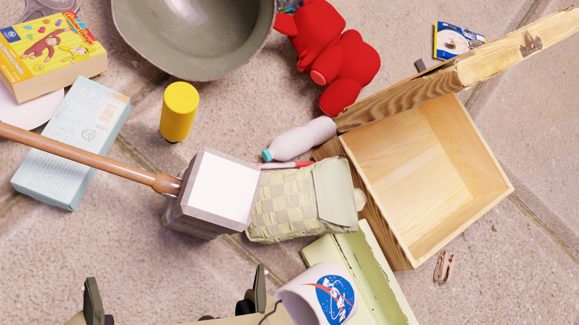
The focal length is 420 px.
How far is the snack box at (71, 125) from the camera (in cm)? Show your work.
Edges: (105, 86), (40, 201)
Actual span ≈ 18.0 cm
Span in pixels = √((105 - 40)² + (201 - 86)²) = 132 px
Distance = focal length · actual span / span in pixels = 420 · 18.0 / 132 = 57.3 cm
